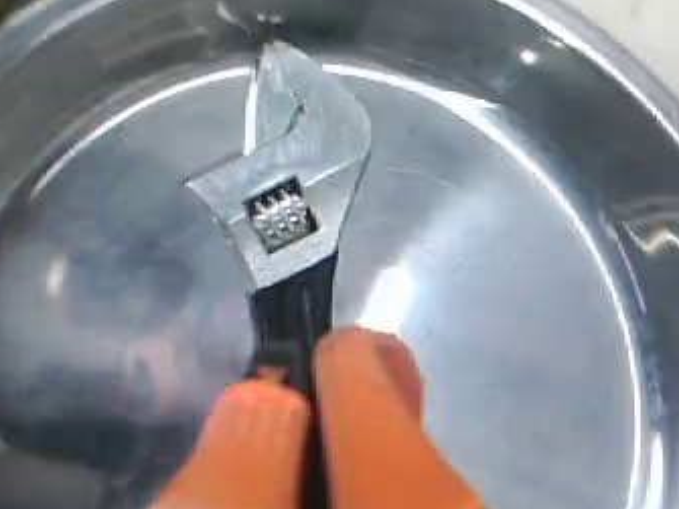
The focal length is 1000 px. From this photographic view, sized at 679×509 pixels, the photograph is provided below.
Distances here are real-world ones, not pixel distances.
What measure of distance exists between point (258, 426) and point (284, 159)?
0.16 meters

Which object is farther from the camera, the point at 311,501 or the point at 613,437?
the point at 613,437

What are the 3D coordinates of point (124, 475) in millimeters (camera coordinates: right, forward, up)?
(-53, 255, -54)

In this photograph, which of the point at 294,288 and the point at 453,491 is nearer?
the point at 453,491

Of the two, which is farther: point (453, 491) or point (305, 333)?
point (305, 333)

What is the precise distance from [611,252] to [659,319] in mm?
21

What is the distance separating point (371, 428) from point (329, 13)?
16.5 cm

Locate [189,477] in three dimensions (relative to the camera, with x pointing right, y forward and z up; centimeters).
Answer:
(-1.3, 8.6, -1.9)

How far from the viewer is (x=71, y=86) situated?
0.24 m

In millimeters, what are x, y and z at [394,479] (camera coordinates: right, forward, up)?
(5, 87, -19)

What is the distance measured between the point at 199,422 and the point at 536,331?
92mm

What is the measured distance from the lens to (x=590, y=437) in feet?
0.91

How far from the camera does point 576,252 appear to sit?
0.898 feet

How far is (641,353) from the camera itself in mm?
275

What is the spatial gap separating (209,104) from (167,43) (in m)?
0.02

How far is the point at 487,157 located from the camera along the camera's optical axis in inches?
10.58

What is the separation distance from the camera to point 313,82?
9.99 inches

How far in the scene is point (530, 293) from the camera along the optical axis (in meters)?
0.27

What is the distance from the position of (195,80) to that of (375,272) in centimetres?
7.0

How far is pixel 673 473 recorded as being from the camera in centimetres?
27.4

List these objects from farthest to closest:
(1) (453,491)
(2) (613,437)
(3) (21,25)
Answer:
(2) (613,437), (3) (21,25), (1) (453,491)

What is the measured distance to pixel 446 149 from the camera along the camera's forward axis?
268 millimetres

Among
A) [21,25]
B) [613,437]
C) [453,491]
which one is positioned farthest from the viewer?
[613,437]
